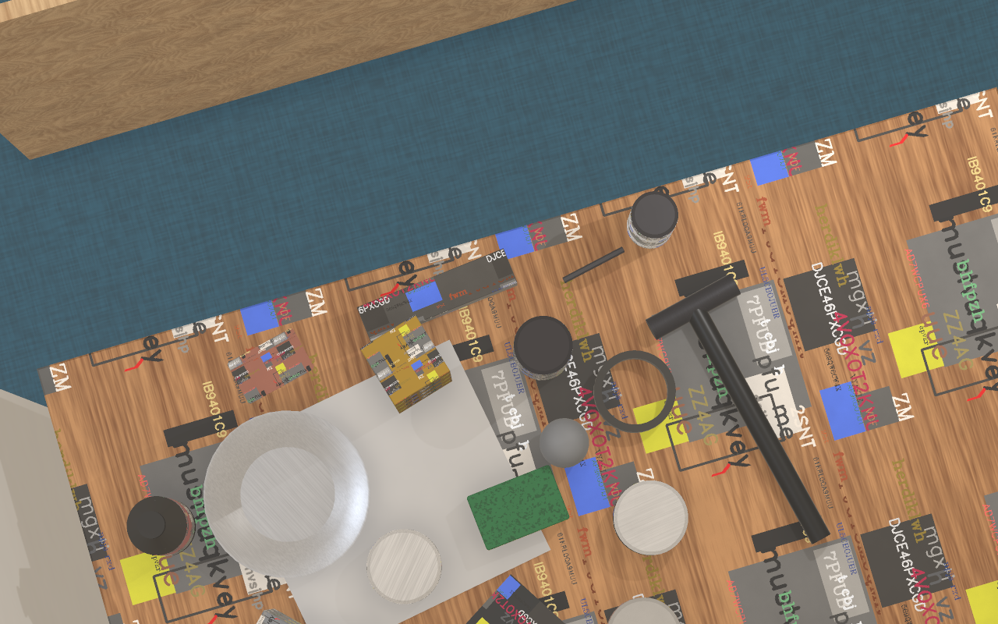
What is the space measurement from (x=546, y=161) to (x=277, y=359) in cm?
88.1

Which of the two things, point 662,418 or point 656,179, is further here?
point 656,179

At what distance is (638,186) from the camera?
492.1 cm

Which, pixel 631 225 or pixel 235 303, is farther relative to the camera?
pixel 235 303

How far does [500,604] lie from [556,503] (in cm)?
13.3

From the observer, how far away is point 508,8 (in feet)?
15.863

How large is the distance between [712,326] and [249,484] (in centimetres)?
56.0

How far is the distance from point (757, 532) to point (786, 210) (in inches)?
14.62

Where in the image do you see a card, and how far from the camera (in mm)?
(270, 366), 4144 mm

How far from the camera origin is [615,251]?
414.9 centimetres

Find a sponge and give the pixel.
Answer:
(518, 507)

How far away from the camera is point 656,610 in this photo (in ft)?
13.420

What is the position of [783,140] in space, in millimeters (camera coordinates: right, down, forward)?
(389, -235, 4926)

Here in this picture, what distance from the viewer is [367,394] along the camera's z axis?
4140 mm

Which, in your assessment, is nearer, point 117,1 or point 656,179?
point 117,1

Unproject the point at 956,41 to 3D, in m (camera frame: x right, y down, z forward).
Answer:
(0.626, -0.370, 4.937)

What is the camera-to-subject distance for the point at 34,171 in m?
4.921

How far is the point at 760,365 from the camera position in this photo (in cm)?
414.6

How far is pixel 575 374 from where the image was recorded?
13.600 ft
